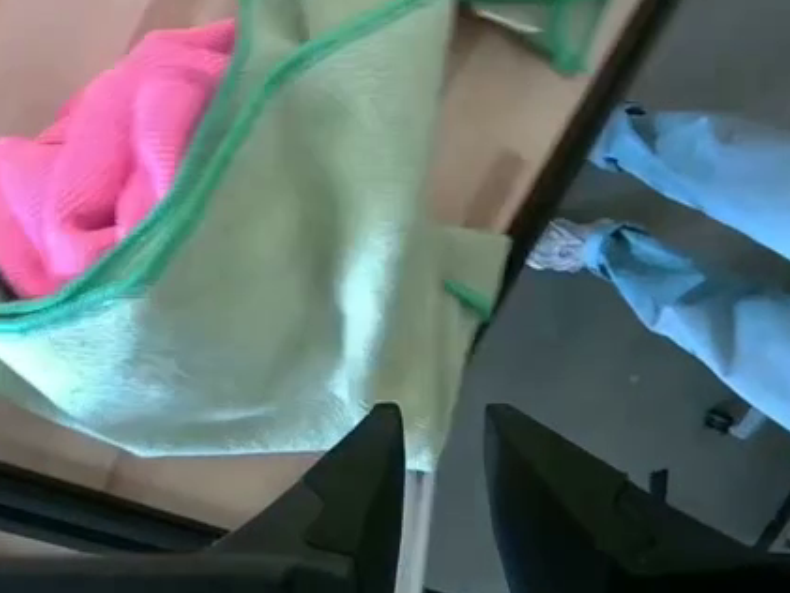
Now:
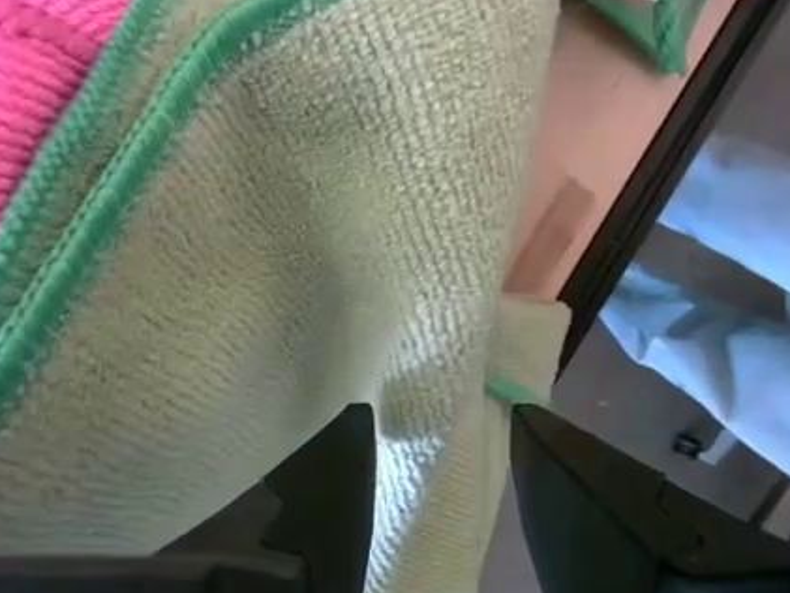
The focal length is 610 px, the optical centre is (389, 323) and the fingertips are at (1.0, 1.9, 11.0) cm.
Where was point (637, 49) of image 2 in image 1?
[547, 59]
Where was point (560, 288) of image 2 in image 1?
[506, 226]
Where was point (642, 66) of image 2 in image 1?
[554, 70]
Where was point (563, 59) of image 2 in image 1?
[492, 66]
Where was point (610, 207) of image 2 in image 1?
[541, 169]
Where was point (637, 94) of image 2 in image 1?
[552, 89]
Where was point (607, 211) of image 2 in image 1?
[538, 172]
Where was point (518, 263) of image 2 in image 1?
[473, 207]
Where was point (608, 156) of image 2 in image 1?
[533, 133]
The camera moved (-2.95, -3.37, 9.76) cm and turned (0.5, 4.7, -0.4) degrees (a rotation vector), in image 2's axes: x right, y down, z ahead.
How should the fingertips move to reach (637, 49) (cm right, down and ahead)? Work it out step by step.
Match in image 1: (547, 59)
Lens distortion: small
Without the rotation = (547, 59) rotated by (-0.5, -4.7, 0.4) degrees = (496, 71)
Disparity in x = 496 − 637 = -141 px
Pixels from centre = 496 − 389 = 107 px
Depth = (focal length × move right − pixels from centre × move ahead) ÷ disparity = (610 × (-2.95) − 107 × 9.76) ÷ (-141) = (-1799.5 − 1044.32) ÷ (-141) = -2843.82 ÷ (-141) = 20.2 cm
Right of the camera = (x − centre x) × depth ÷ focal length = (637 − 389) × 20.2 ÷ 610 = 8.2 cm
Down from the camera = (y − centre y) × depth ÷ focal length = (49 − 323) × 20.2 ÷ 610 = -9.1 cm
From the fingertips = (right, down, depth) − fingertips = (8.2, -9.1, 20.2) − (1.0, 1.9, 11.0) = (7.2, -11.0, 9.2) cm
Between the fingers? no
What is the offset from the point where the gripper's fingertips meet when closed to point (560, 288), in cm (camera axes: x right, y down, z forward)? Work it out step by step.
Match in image 1: (506, 226)
Lens distortion: small
Without the rotation = (506, 226) rotated by (-0.5, -4.7, 0.4) degrees = (455, 233)
Disparity in x = 455 − 560 = -105 px
Pixels from centre = 455 − 389 = 66 px
Depth = (focal length × move right − pixels from centre × move ahead) ÷ disparity = (610 × (-2.95) − 66 × 9.76) ÷ (-105) = (-1799.5 − 644.16) ÷ (-105) = -2443.66 ÷ (-105) = 23.3 cm
Right of the camera = (x − centre x) × depth ÷ focal length = (560 − 389) × 23.3 ÷ 610 = 6.5 cm
Down from the camera = (y − centre y) × depth ÷ focal length = (288 − 323) × 23.3 ÷ 610 = -1.3 cm
From the fingertips = (right, down, depth) − fingertips = (6.5, -1.3, 23.3) − (1.0, 1.9, 11.0) = (5.5, -3.2, 12.3) cm
Between the fingers? no
